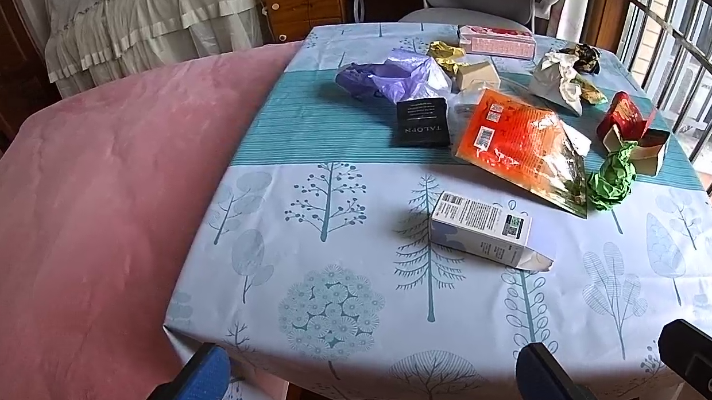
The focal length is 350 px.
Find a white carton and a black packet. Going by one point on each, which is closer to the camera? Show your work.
White carton: pixel (483, 230), depth ~ 28.3 cm
Black packet: pixel (421, 122), depth ~ 40.3 cm
Comparison: 28.3 < 40.3
Answer: white carton
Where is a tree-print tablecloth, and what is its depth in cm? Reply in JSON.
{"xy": [343, 261], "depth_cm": 32.0}
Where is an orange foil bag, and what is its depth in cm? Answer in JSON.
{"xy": [521, 144], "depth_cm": 33.7}
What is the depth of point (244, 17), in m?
1.294
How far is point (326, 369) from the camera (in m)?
0.282
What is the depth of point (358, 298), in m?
0.299
